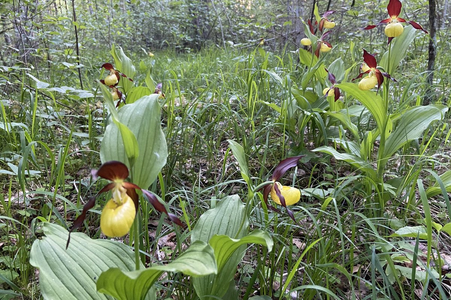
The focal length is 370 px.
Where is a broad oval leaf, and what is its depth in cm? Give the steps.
Location: (145, 139)
Opposite edges: (138, 185), (141, 97)
Apparent size = sqrt((141 - 138)^2 + (185 - 97)^2) = 88 px
Physical size: about 7.1 cm
Depth = focal length * physical size / apparent size = 370 * 7.1 / 88 = 29.9 cm
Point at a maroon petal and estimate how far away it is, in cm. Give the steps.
Location: (81, 216)
Opposite edges: (65, 248), (112, 183)
Apparent size = sqrt((112 - 65)^2 + (248 - 183)^2) = 80 px
Physical size: about 5.7 cm
Depth = focal length * physical size / apparent size = 370 * 5.7 / 80 = 26.4 cm
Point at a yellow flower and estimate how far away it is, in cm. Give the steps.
Location: (117, 216)
Opposite edges: (107, 236), (129, 196)
Apparent size = sqrt((129 - 107)^2 + (236 - 196)^2) = 46 px
Physical size: about 3.2 cm
Depth = focal length * physical size / apparent size = 370 * 3.2 / 46 = 25.7 cm
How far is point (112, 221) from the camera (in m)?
0.263
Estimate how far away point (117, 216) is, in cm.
26.5
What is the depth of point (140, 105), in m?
0.312
